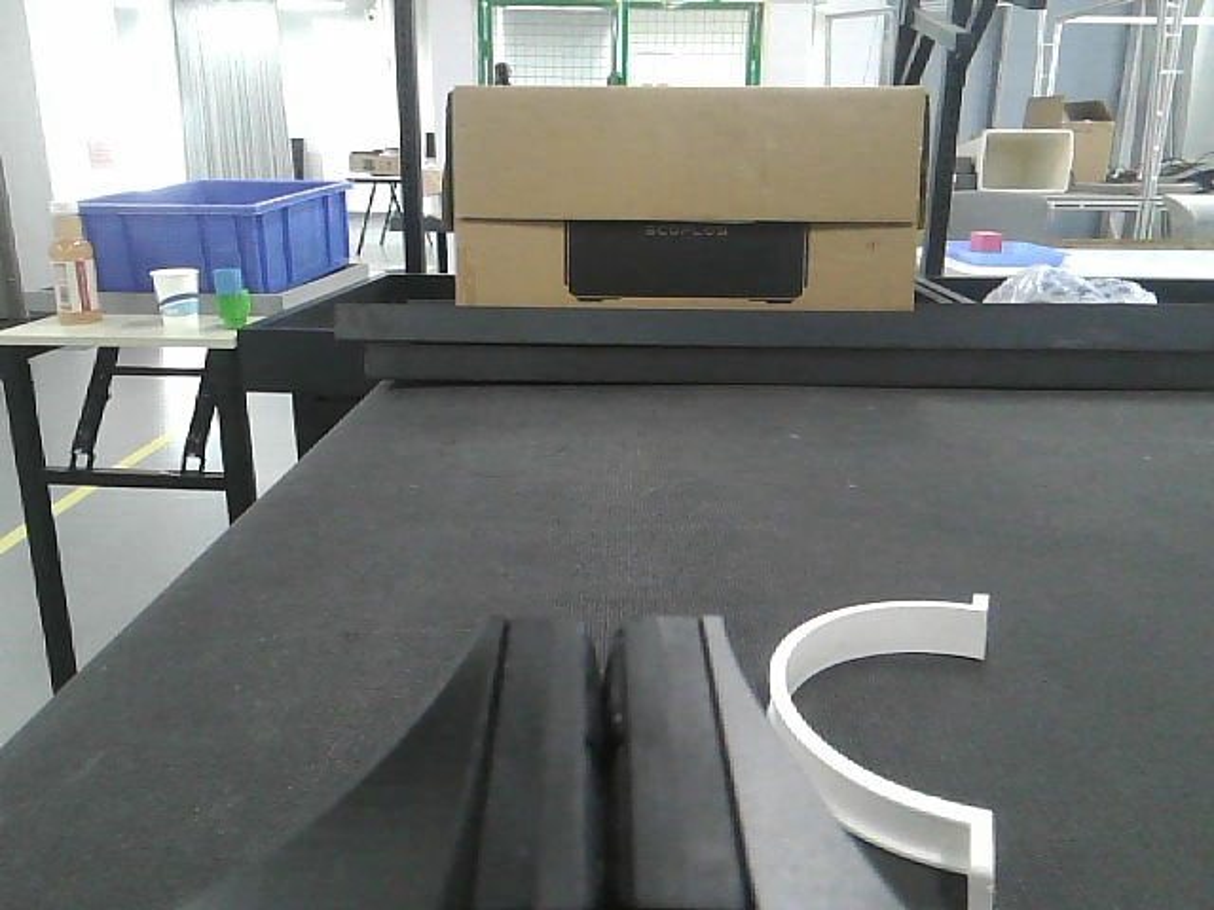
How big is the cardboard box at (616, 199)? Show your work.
True span ≈ 46.2 cm
Opposite edges: (452, 199), (919, 199)
Apparent span = 919 - 452 = 467 px
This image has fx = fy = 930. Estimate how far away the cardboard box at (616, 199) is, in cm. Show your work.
Distance = focal length × true span / apparent span = 930 × 46.2 / 467 = 92.0 cm
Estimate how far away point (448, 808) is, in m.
0.078
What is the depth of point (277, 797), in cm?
35.5
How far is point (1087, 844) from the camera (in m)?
0.326
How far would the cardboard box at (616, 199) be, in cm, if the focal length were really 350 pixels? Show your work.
Distance = focal length × true span / apparent span = 350 × 46.2 / 467 = 34.6 cm
